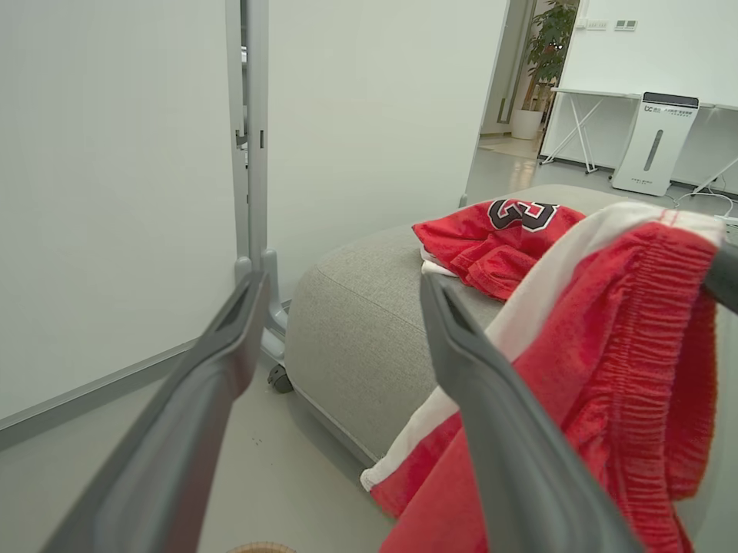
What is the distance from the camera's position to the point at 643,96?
8.369 ft

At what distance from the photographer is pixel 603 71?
3.12 m

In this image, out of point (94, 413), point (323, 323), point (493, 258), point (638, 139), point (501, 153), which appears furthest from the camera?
point (501, 153)

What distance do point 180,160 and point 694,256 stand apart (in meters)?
0.66

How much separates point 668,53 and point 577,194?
271.9 centimetres

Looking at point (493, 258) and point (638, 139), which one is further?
point (638, 139)

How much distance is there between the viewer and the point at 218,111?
0.62 meters

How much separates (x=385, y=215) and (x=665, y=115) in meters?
2.49

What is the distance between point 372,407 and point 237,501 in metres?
0.27

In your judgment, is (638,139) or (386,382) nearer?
(386,382)

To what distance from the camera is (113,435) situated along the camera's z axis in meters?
0.60

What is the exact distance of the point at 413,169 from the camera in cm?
113.3

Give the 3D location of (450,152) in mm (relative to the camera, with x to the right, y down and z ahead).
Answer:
(270, -412, 1261)

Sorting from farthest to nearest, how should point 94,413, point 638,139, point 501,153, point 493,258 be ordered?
point 501,153 → point 638,139 → point 94,413 → point 493,258

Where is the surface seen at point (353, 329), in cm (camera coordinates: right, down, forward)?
(-2.1, 7.0, 50.7)

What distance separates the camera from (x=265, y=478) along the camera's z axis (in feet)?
1.93

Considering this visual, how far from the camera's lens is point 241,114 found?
0.65 meters

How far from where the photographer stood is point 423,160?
1157mm

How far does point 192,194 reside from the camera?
0.64m

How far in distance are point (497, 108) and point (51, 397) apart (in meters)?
4.76

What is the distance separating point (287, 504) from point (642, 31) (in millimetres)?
3879

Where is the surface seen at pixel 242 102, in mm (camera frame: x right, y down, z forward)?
(-228, -316, 651)

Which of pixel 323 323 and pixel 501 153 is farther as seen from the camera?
pixel 501 153
